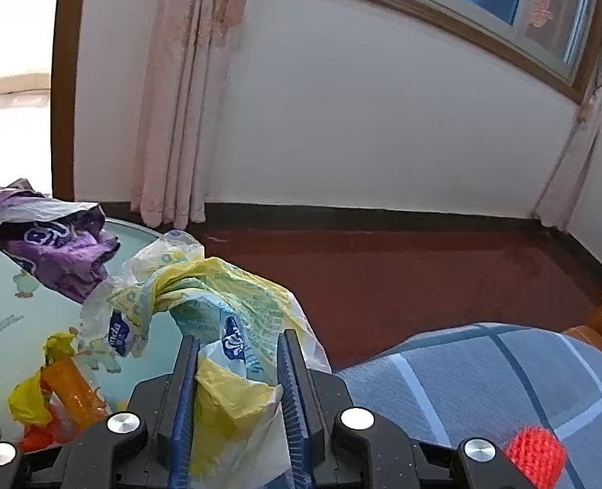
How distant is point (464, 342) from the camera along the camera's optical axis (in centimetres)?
28.6

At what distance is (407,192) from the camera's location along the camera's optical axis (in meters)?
1.679

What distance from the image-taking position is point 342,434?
7.5 centimetres

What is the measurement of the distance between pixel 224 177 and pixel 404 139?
70.1cm

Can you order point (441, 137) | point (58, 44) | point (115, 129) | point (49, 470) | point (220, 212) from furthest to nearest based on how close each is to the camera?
point (441, 137) → point (220, 212) → point (115, 129) → point (58, 44) → point (49, 470)

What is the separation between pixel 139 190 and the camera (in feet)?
3.592

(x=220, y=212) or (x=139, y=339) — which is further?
(x=220, y=212)

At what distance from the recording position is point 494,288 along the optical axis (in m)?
1.681

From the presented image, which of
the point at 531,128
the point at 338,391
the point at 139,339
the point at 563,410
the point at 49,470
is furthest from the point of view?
the point at 531,128

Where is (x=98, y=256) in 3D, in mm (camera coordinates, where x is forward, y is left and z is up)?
(167, 90, -5)

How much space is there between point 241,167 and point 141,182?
0.339m

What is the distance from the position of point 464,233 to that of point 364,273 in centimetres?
82.8

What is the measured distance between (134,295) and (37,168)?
1.696m

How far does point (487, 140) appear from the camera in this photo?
1.678m

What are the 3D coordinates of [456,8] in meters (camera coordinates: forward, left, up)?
(1.286, -0.626, 0.872)

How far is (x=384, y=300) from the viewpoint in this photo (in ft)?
4.521

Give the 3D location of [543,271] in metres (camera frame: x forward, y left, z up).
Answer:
(1.982, -1.355, -0.147)

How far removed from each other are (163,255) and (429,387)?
0.602ft

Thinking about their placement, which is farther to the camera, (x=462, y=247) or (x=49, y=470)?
(x=462, y=247)

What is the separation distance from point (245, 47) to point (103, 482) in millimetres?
1168

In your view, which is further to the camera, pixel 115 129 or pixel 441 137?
pixel 441 137

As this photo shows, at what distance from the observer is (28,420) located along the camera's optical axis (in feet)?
0.963

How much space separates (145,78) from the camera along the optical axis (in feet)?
3.114
